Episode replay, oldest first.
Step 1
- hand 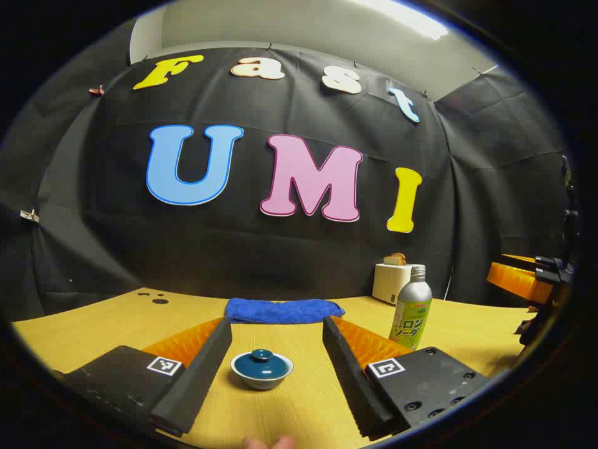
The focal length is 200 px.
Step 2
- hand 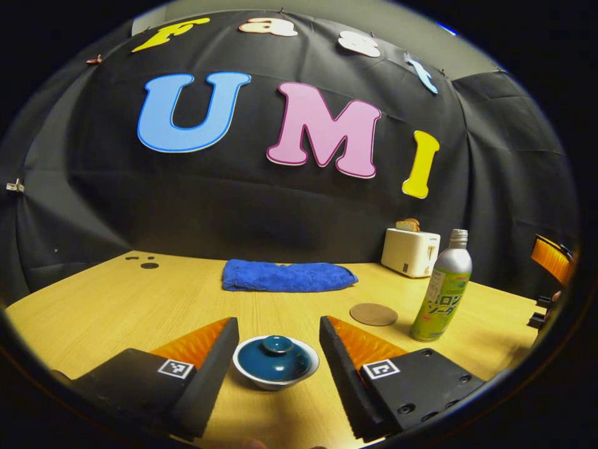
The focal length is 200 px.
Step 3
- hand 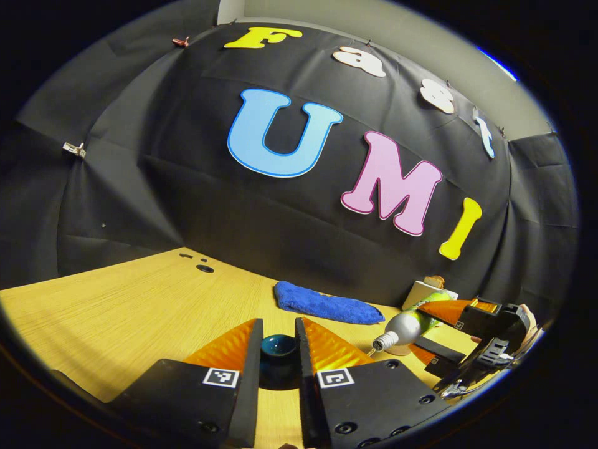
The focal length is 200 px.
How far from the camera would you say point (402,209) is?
25 inches
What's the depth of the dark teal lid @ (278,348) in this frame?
4 inches
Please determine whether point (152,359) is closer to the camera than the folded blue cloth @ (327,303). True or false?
True
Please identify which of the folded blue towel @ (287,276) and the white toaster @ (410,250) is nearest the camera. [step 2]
The folded blue towel
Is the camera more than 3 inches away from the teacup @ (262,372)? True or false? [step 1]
True
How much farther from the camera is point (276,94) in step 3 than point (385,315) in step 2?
9 inches
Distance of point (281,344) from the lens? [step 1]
13 inches
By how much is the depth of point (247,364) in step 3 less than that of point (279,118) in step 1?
23 inches
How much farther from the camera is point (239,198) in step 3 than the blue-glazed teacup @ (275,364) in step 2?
19 inches
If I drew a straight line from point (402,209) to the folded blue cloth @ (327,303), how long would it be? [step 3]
17 inches
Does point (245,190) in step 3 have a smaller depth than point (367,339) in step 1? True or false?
False
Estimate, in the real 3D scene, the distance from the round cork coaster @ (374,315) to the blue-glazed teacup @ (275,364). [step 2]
11 inches
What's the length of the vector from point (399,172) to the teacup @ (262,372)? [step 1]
34 inches
